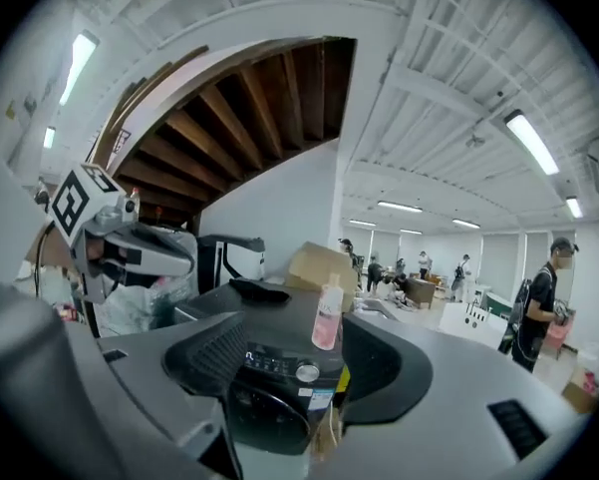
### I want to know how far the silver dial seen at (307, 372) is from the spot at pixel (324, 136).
2.119 metres

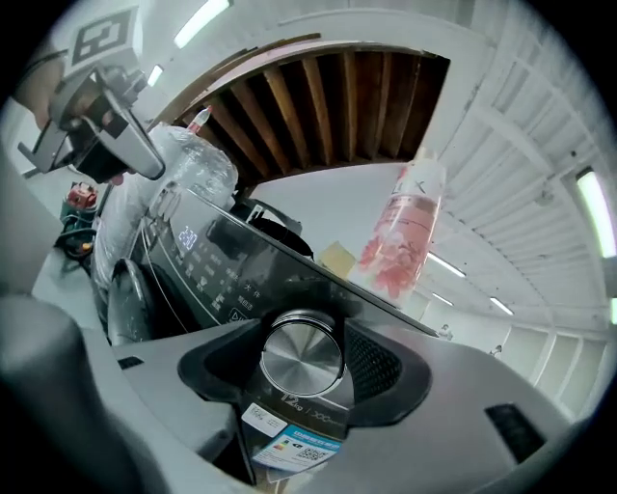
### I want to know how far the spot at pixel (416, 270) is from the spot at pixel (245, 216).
1.292 metres

